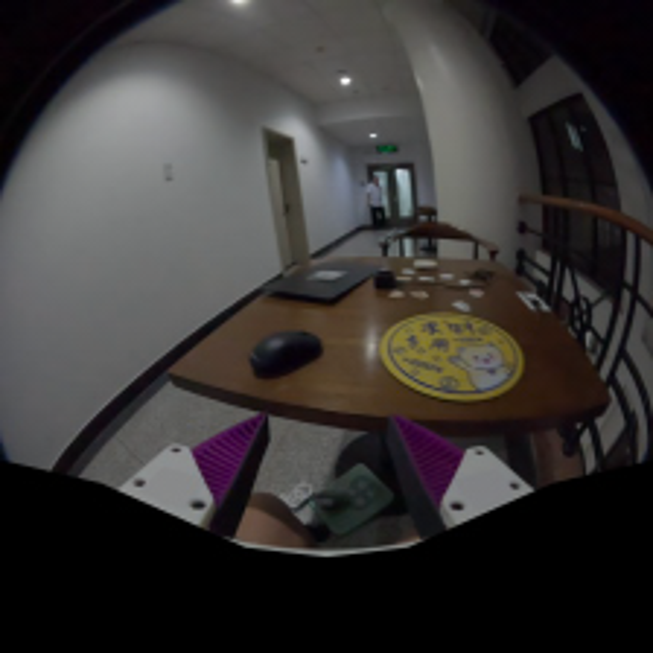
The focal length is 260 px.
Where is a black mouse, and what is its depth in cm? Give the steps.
Location: (284, 351)
Endpoints: (250, 364), (319, 341)
Apparent size = sqrt((319 - 250)^2 + (364 - 341)^2) = 73 px
True size ≈ 8.2 cm
Distance = focal length * true size / apparent size = 260 * 8.2 / 73 = 29.2 cm
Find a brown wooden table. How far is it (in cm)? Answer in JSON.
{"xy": [336, 374], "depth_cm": 26.2}
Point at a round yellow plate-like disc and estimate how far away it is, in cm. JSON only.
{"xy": [453, 357], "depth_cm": 25.5}
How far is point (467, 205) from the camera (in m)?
1.18
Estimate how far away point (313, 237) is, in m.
3.51
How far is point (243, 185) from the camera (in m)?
2.02
